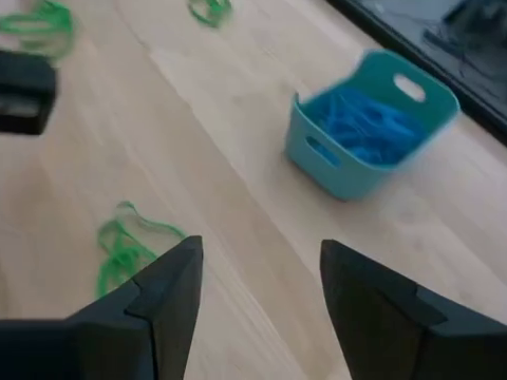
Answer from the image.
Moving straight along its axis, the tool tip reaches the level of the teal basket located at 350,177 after 16 centimetres.
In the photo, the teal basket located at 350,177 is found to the right of the gripper.
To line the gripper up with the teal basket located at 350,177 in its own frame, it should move 8 centimetres right and 3 centimetres down.
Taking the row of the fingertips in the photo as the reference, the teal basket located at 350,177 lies above it.
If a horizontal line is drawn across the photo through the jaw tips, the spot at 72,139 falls above it.
